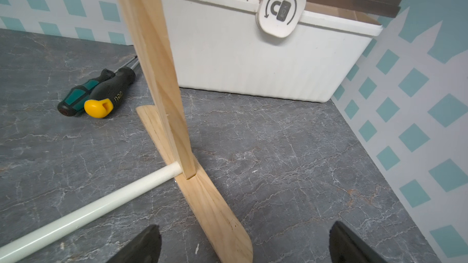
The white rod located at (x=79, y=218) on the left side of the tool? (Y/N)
Y
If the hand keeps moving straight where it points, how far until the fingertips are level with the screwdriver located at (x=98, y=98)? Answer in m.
0.149 m
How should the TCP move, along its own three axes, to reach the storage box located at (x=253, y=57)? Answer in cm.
right: 1.5 cm, up: 7.6 cm, forward: 22.3 cm
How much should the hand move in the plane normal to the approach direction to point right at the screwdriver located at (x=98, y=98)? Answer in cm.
left: 18.1 cm, up: 3.6 cm
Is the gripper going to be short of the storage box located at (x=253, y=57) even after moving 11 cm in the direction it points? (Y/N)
Y
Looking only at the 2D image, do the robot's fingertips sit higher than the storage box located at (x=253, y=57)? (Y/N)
N
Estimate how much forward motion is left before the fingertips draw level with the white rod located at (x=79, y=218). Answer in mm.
35 mm
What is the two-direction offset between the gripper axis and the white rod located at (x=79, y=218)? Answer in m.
left: 0.133 m, down: 0.028 m
